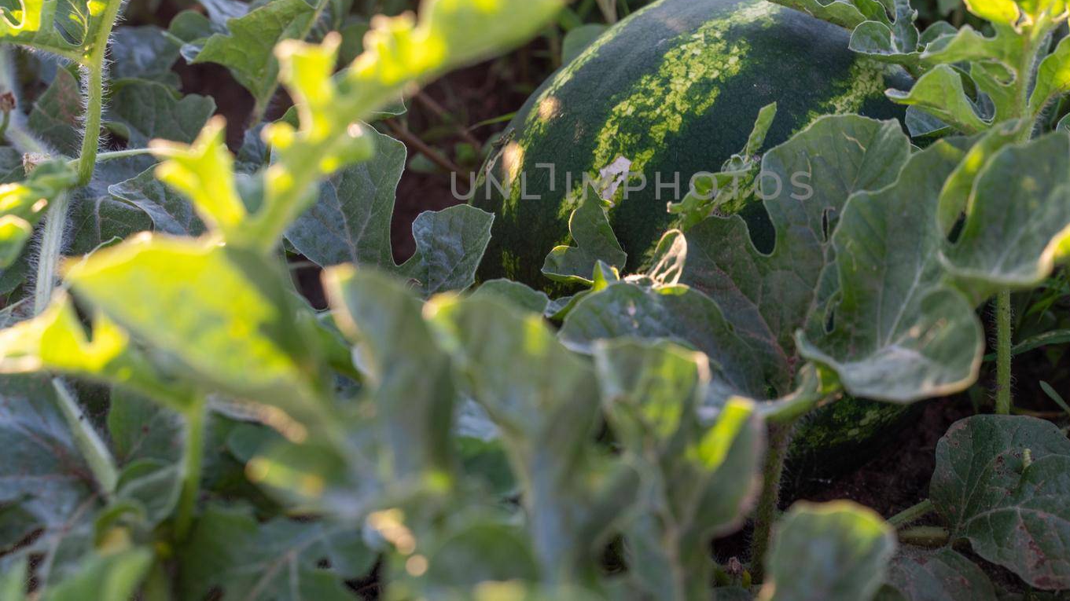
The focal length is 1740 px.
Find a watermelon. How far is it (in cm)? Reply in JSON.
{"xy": [666, 117], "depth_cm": 100.3}
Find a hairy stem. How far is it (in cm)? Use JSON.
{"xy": [769, 497], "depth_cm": 86.5}
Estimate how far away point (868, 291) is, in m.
0.82
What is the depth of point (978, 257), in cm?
77.4
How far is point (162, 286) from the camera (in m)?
0.66
